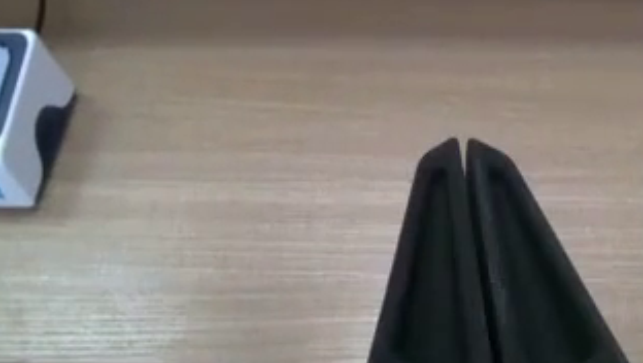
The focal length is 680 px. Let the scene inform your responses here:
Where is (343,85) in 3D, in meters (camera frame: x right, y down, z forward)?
(0.020, -0.076, 0.538)

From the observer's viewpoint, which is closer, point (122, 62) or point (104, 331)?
point (104, 331)

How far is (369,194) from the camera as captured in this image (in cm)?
48.2

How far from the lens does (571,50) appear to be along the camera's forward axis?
0.539 m

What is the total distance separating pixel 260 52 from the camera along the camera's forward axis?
56.6cm

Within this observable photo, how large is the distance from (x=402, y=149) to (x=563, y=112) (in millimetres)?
130

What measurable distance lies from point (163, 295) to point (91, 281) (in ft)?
0.166

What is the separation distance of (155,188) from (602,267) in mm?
318

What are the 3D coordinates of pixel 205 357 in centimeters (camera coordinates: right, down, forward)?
(-7.0, 11.0, 43.1)

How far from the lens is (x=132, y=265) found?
0.471 metres

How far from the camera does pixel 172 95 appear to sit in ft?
1.803

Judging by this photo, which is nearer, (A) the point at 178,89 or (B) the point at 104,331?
(B) the point at 104,331

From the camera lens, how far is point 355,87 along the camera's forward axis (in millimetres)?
536

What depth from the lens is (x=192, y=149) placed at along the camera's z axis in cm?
51.9

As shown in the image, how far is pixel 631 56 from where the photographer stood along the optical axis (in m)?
0.530

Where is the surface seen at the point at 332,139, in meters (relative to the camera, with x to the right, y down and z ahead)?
(0.011, -0.032, 0.511)

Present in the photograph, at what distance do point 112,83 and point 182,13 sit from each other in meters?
0.089

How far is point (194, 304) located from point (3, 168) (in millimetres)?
153

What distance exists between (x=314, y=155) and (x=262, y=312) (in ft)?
0.410

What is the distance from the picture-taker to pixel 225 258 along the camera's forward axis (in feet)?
1.531
